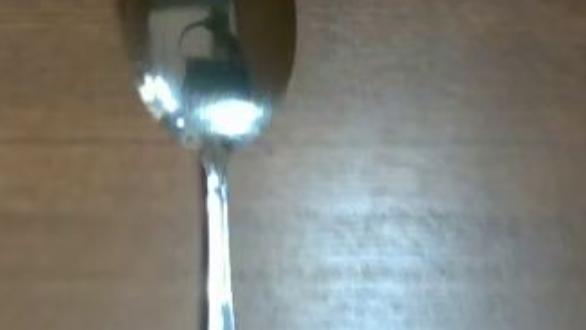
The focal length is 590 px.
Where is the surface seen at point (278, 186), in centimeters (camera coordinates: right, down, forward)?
(-0.5, 0.7, 17.6)

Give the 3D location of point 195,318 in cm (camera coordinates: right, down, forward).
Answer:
(-3.3, 5.2, 19.6)

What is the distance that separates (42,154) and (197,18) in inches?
2.43

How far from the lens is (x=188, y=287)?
0.622 feet

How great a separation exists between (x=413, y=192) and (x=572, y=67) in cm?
5.3

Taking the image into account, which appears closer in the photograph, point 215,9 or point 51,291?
point 215,9

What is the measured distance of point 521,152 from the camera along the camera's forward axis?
0.589ft

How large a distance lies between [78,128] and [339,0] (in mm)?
79

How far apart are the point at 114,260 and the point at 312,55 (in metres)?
0.089

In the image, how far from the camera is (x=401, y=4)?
6.13 inches

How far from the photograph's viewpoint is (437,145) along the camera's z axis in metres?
0.175

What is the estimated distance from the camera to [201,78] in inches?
5.83

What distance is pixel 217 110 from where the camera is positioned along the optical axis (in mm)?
151

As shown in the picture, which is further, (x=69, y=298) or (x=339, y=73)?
(x=69, y=298)

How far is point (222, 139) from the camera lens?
158 mm

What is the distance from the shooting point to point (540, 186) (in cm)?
18.6

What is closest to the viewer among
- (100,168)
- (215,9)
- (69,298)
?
(215,9)
